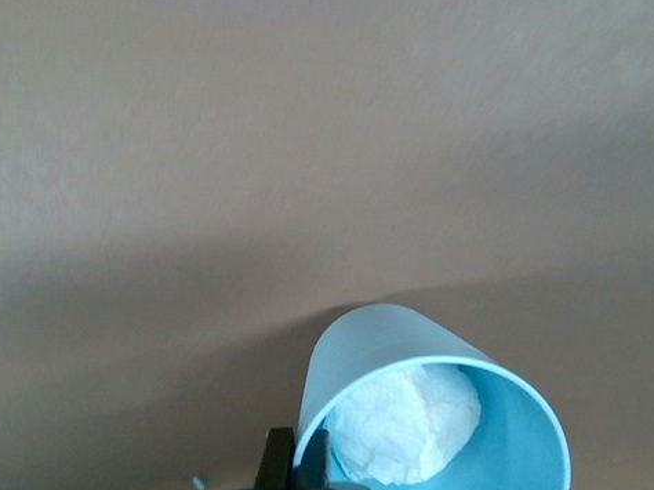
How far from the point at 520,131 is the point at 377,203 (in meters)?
0.066

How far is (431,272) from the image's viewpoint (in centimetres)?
23.0

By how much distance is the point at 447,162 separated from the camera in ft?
0.731

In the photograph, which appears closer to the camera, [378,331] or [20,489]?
[378,331]

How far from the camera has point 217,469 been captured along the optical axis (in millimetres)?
242

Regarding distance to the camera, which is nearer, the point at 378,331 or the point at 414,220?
the point at 378,331

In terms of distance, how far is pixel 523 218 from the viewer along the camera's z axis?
8.93 inches

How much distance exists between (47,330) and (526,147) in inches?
8.70

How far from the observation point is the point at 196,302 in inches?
9.10

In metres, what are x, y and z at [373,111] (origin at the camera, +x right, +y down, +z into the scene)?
(0.019, -0.055, 0.219)

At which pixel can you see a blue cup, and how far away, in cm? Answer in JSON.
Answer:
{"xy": [516, 486], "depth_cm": 15.8}

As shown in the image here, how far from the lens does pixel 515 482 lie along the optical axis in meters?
0.160

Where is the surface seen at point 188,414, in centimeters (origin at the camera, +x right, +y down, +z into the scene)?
(-6.2, 7.6, 23.8)

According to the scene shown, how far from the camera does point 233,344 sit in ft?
0.766

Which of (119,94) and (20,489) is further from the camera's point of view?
(20,489)

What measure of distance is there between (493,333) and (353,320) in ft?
0.223

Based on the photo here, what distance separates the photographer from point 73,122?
22.0 centimetres

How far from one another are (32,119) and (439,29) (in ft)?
0.556
